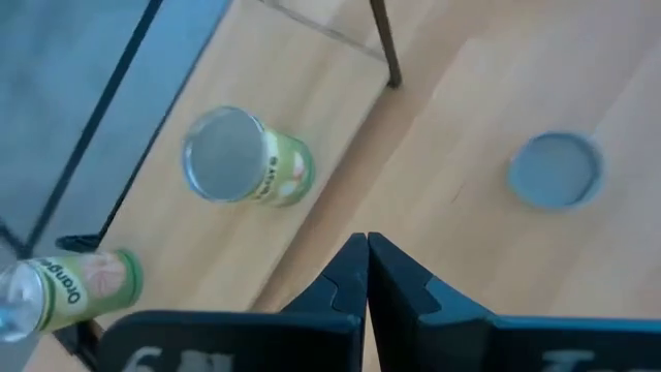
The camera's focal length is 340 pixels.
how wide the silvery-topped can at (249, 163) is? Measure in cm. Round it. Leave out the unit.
6
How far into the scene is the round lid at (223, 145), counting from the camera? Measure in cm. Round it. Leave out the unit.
25
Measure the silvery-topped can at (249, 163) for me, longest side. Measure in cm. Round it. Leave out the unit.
11
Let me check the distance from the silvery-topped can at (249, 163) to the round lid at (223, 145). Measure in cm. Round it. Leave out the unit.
3
